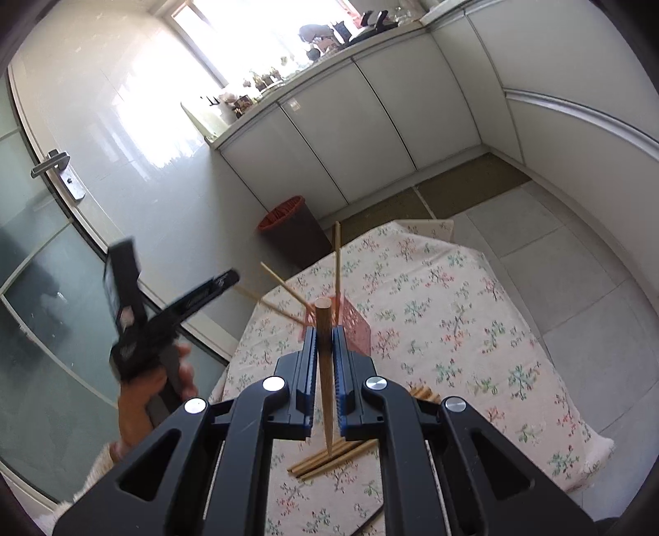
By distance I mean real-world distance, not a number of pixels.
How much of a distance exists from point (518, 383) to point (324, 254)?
1062 mm

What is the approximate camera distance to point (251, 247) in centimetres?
110.8

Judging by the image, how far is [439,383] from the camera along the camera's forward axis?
0.295 m

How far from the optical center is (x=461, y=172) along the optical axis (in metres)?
1.066

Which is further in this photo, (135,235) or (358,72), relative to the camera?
(358,72)

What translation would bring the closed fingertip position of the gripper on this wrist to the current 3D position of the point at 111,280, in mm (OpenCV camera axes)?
(-189, -29, 36)

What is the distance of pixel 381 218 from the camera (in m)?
1.187

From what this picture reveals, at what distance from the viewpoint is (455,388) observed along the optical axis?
10.87 inches

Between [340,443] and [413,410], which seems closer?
[413,410]

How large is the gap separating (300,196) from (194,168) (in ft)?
1.687

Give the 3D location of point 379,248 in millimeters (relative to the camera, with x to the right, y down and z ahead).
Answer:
(124, -54, 569)

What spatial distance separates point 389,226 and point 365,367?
0.544m

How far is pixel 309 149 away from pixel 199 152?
0.531 metres

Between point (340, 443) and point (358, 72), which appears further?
point (358, 72)

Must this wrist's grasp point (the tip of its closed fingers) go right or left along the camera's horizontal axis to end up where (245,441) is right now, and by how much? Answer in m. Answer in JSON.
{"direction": "left", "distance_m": 0.021}

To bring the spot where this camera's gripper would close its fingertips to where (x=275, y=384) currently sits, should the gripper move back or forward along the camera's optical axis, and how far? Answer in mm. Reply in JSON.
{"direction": "back", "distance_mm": 53}

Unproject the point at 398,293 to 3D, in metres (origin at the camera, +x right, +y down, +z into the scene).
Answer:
(0.135, 0.038, 0.458)

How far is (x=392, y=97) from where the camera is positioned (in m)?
0.912

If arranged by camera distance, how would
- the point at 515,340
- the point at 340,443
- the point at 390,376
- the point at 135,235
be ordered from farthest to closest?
the point at 135,235
the point at 390,376
the point at 340,443
the point at 515,340

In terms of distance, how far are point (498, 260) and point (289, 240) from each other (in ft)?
2.786

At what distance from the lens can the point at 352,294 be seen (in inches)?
20.79

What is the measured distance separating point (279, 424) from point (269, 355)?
51.1 cm

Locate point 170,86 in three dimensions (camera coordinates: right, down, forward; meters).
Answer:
(-0.825, -0.992, 0.884)

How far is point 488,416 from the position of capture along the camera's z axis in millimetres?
222

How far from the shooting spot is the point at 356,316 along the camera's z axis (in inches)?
16.01

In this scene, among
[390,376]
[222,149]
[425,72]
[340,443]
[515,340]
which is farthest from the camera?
[222,149]

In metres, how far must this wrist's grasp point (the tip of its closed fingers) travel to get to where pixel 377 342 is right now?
0.304
